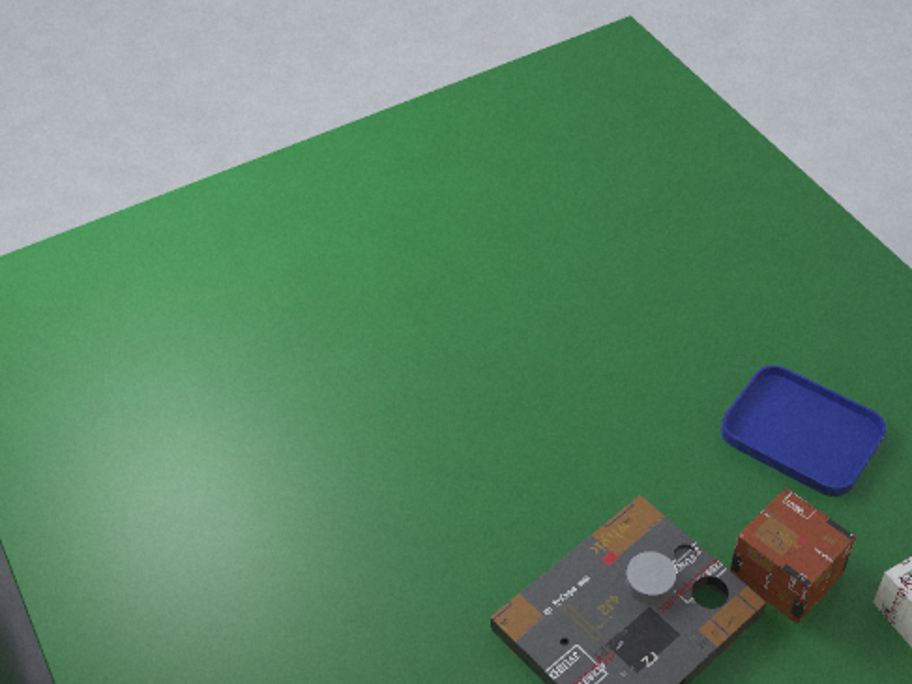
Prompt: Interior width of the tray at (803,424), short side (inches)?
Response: 4.3

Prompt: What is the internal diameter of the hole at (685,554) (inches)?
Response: 0.9

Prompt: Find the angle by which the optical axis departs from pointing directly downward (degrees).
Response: 41

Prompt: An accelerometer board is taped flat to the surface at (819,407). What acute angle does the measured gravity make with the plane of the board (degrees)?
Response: 89

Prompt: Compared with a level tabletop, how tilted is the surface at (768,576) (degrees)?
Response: 90

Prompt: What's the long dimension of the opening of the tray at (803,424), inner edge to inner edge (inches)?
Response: 5.7

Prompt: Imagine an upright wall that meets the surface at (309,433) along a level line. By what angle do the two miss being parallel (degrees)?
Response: 90

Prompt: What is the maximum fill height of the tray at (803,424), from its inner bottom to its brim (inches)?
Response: 0.5

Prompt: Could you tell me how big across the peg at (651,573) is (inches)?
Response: 1.8

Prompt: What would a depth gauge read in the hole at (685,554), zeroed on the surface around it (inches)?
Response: 0.3

